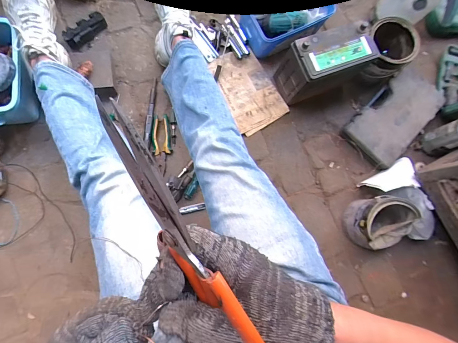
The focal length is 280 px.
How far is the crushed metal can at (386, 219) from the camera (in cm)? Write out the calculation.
Edge pixels: (341, 219), (419, 219)
Physical size ≈ 21.4 cm
Apparent size = 419 − 341 = 78 px
Depth = focal length × physical size / apparent size = 280 × 21.4 / 78 = 76.8 cm
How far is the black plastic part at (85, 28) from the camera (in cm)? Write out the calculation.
Edge pixels: (67, 44), (103, 16)
Physical size ≈ 13.9 cm
Apparent size = √((103 − 67)² + (44 − 16)²) = 46 px
Depth = focal length × physical size / apparent size = 280 × 13.9 / 46 = 84.6 cm
